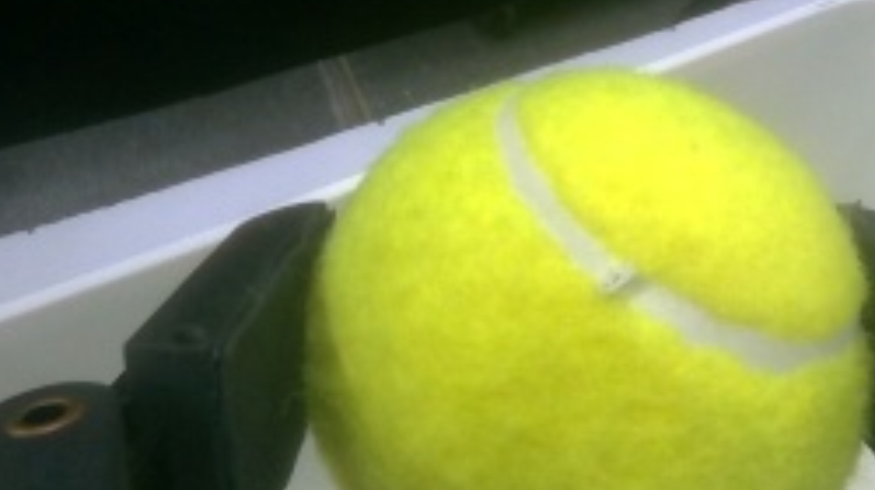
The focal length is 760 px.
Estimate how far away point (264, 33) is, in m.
1.12
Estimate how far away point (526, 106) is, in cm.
8.1
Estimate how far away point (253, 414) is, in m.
0.07
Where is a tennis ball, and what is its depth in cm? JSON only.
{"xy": [586, 351], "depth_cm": 7.1}
